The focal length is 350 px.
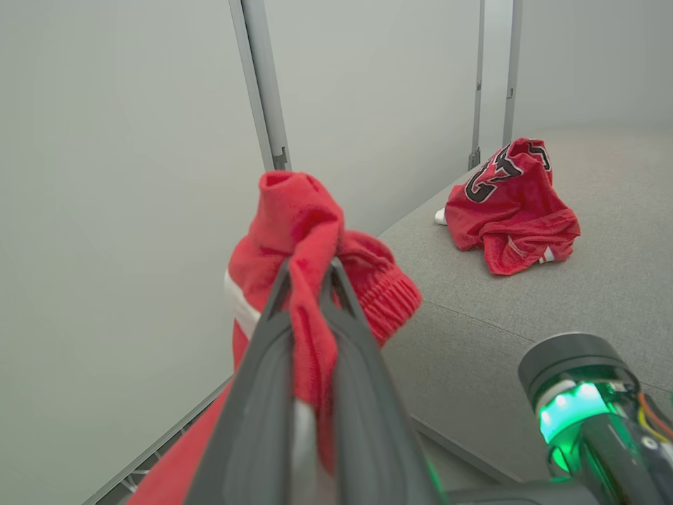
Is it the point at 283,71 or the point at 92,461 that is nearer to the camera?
the point at 92,461

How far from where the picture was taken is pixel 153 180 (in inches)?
20.47

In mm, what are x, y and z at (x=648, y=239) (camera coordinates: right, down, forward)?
(429, -18, 478)

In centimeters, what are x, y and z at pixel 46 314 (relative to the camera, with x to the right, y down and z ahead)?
(-39.8, 8.6, 44.5)

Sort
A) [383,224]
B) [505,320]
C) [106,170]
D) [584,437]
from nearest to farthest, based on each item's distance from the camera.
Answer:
[584,437]
[505,320]
[106,170]
[383,224]

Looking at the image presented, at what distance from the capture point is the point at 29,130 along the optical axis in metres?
0.39

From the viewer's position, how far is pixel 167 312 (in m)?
0.59

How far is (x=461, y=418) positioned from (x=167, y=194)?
0.55 metres

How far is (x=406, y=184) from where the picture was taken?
3.792 feet

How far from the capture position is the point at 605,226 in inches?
20.55

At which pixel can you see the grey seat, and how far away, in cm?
(643, 231), 49.4 cm

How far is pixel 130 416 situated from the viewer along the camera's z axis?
1.882 feet

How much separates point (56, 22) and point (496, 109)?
142.5 centimetres

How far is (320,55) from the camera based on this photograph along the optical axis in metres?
0.73

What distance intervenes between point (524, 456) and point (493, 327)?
16.8cm

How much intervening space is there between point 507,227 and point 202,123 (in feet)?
1.64

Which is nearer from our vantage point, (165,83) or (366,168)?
(165,83)

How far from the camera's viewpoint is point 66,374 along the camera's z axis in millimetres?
481
